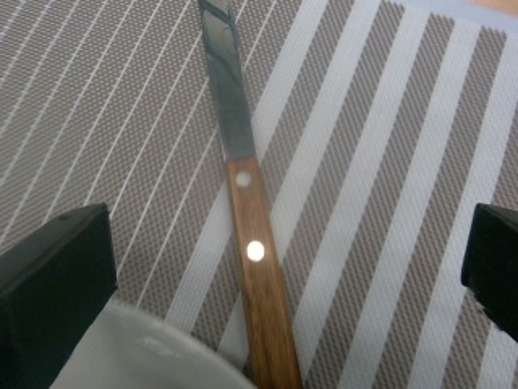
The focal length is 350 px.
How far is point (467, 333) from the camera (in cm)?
12.8
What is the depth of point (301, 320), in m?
0.131
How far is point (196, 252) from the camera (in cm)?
13.8
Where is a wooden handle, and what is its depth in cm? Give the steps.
Pixel: (269, 321)
Opposite edges: (240, 278), (280, 271)
Span in the image = √((280 - 240)² + (278 - 271)²) = 41 px
Physical span ≈ 1.5 cm
Distance = focal length × physical span / span in the image = 350 × 1.5 / 41 = 12.8 cm
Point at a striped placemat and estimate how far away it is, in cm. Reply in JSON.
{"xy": [426, 114], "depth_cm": 14.7}
